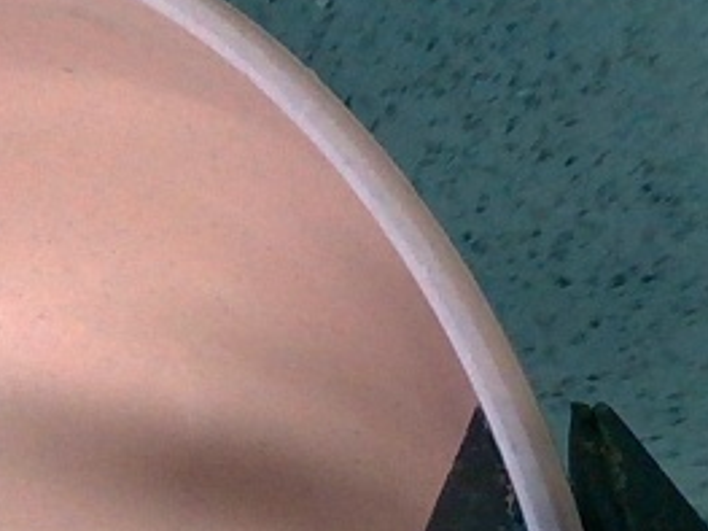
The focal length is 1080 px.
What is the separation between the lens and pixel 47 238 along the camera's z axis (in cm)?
13.8

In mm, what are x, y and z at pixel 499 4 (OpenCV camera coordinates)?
(32, -58, 232)

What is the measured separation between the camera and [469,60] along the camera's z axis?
232 millimetres

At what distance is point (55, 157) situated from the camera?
12.9 centimetres

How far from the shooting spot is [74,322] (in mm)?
143

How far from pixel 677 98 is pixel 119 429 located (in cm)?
13.4

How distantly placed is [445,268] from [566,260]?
0.477 feet

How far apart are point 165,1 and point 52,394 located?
8.4 cm

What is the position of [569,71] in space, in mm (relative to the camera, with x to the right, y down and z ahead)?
(46, -41, 225)

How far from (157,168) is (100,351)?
3.0 centimetres

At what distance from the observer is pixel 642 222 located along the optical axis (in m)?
0.21

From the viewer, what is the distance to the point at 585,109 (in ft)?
0.73

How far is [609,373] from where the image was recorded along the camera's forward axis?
0.691 feet

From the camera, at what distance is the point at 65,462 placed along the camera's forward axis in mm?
147

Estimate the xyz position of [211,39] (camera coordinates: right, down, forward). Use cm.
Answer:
(-1.0, -1.6, 7.5)

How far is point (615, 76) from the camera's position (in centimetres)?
22.1

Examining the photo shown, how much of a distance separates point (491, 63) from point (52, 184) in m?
0.12
